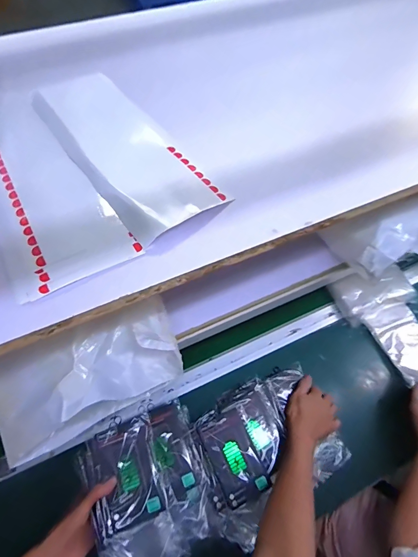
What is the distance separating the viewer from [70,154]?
0.290 metres

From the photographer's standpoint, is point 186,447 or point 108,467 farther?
point 186,447

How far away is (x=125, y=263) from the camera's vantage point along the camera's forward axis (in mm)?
245

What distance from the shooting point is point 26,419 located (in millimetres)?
363

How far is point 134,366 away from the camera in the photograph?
0.378 meters

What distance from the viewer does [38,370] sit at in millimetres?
363

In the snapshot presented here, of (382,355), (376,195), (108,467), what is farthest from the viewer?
(382,355)

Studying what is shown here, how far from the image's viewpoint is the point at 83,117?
31.6 cm

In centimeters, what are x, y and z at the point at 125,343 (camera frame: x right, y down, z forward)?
(-9.7, 7.5, 37.7)

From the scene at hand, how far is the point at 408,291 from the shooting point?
75.5cm

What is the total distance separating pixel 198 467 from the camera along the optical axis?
537 millimetres

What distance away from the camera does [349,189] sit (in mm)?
287

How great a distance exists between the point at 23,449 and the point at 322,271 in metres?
0.494

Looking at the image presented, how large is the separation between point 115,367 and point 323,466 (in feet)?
1.542

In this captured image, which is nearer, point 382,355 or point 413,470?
point 413,470

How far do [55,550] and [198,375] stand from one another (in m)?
0.354

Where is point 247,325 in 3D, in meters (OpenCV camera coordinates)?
(0.089, 0.110, 0.753)

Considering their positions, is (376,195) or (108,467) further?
(108,467)

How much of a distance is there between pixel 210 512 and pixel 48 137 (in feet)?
1.878

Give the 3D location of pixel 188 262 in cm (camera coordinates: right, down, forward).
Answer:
(-1.6, -1.2, 25.5)

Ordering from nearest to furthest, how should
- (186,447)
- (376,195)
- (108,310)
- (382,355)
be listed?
(108,310)
(376,195)
(186,447)
(382,355)

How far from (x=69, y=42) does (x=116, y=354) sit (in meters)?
0.366

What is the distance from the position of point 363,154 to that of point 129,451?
508 mm
